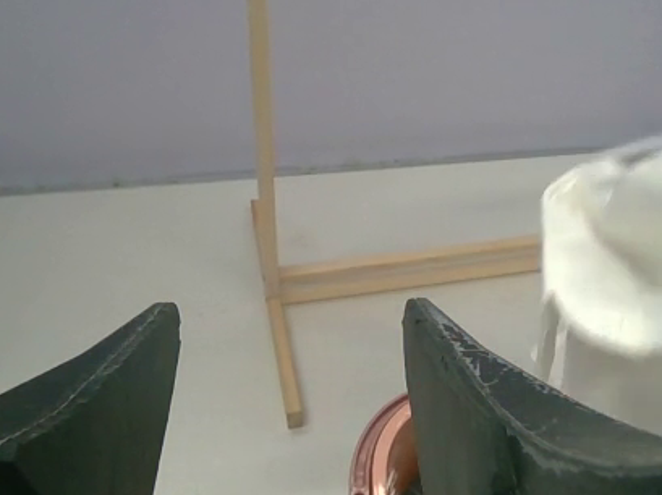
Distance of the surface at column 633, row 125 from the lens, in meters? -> Estimated at 0.844 meters.
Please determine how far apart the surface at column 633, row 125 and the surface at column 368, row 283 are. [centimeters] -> About 47.8 centimeters apart.
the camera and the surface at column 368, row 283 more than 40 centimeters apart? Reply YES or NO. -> YES
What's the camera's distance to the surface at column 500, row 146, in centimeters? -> The depth is 83.3 centimeters.
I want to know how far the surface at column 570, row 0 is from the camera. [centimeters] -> Close to 71.1 centimeters.
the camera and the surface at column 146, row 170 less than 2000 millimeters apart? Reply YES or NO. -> YES
